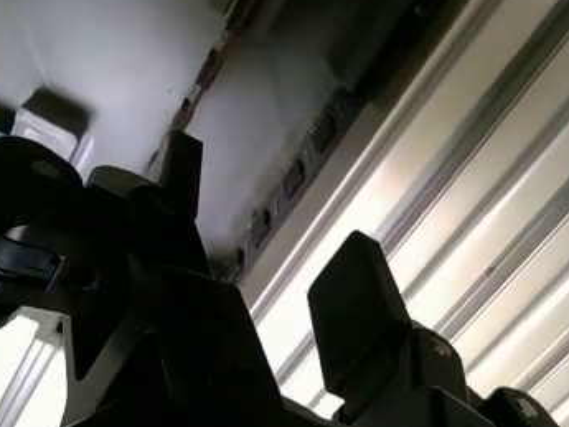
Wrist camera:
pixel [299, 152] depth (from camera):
0.19 m
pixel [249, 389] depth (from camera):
0.08 m
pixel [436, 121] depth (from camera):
0.20 m
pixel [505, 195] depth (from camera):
0.21 m
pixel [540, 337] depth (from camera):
0.23 m
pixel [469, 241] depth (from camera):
0.21 m
